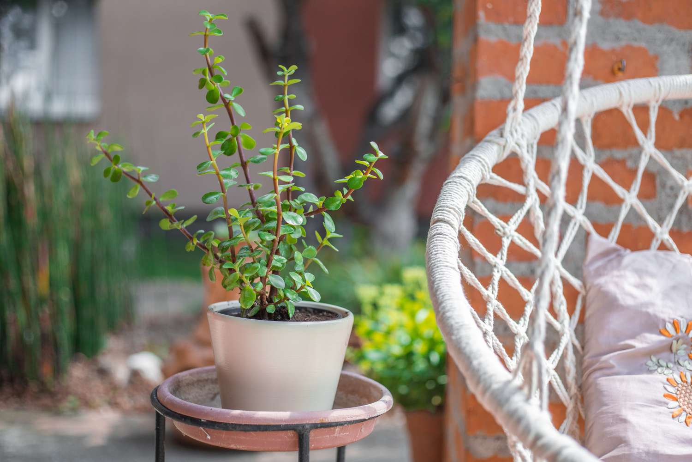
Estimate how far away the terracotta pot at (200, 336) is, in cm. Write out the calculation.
Endpoints: (207, 268), (165, 378)
True span ~ 22.0 cm
Span in pixels = sqrt((207 - 165)**2 + (378 - 268)**2) = 118 px
Focal length ~ 1530 px
Distance = focal length * true span / span in pixels = 1530 * 22.0 / 118 = 285.3 cm
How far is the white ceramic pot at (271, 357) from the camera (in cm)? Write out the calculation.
Endpoints: (207, 321), (353, 321)
True span ~ 14.0 cm
Span in pixels = 353 - 207 = 146 px
Distance = focal length * true span / span in pixels = 1530 * 14.0 / 146 = 146.7 cm
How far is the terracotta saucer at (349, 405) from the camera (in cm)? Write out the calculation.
Endpoints: (159, 400), (393, 405)
True span ~ 21.8 cm
Span in pixels = sqrt((393 - 159)**2 + (405 - 400)**2) = 234 px
Distance = focal length * true span / span in pixels = 1530 * 21.8 / 234 = 142.5 cm
